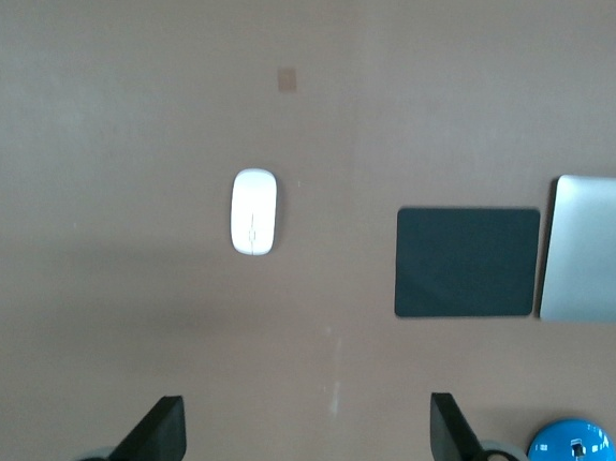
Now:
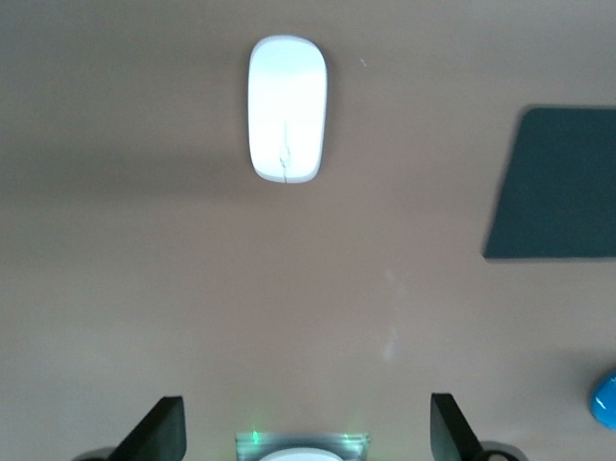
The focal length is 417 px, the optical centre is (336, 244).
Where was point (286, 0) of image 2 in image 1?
[254, 152]
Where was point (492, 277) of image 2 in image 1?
[406, 334]
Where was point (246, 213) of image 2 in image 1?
[226, 280]
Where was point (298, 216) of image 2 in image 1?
[261, 282]
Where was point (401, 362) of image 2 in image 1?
[348, 420]
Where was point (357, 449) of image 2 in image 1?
out of view
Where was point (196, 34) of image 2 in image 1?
[205, 170]
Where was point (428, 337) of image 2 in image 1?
[367, 392]
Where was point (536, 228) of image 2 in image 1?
[429, 292]
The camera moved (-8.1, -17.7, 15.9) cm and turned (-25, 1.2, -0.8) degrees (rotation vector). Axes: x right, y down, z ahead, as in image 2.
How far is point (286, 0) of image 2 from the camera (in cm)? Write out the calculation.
In image 1: (254, 152)
Lens distortion: small
With the camera's turn undone = (254, 152) rotated by (25, -1.2, 0.8) degrees = (228, -78)
Shift in y = -78 − 0 = -78 px
Pixels from centre = -78 − 244 = -322 px
Depth = (focal length × move down − pixels from centre × move ahead) / shift = (417 × (-17.7) − (-322) × 15.9) / (-78) = (-7380.9 − (-5119.8)) / (-78) = -2261.1 / (-78) = 29.0 cm
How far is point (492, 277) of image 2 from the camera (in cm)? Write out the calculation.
In image 1: (406, 334)
Lens distortion: small
With the camera's turn undone = (406, 334) rotated by (25, -1.2, 0.8) degrees = (397, 150)
Shift in y = 150 − 277 = -127 px
Pixels from centre = 150 − 244 = -94 px
Depth = (focal length × move down − pixels from centre × move ahead) / shift = (417 × (-17.7) − (-94) × 15.9) / (-127) = (-7380.9 − (-1494.6)) / (-127) = -5886.3 / (-127) = 46.3 cm
